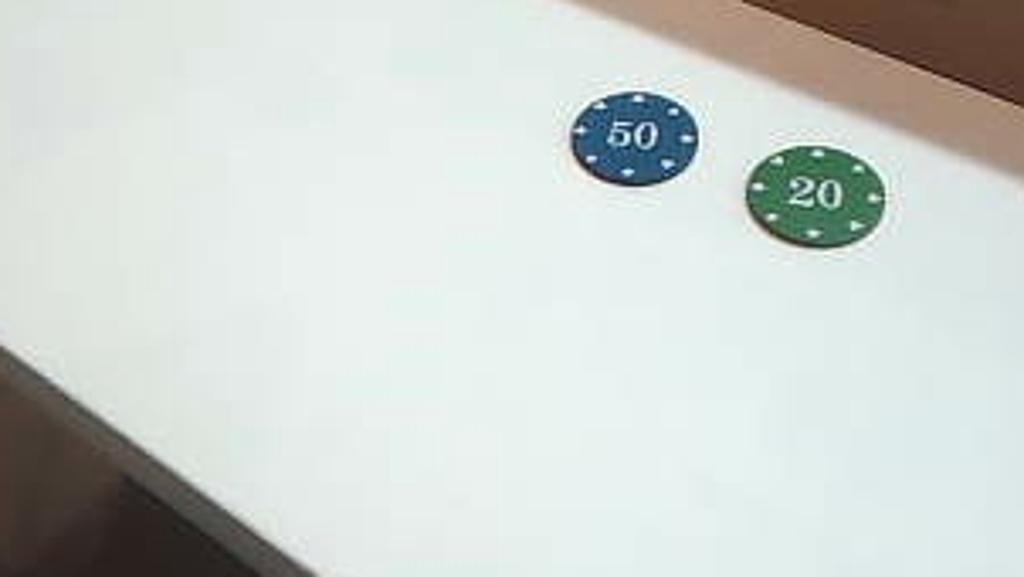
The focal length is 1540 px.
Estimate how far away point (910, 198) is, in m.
0.45
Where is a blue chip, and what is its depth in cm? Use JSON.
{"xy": [632, 137], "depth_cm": 47.6}
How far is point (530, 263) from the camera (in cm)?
45.1
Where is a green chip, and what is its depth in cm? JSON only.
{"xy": [812, 195], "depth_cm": 45.2}
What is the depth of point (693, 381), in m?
0.42
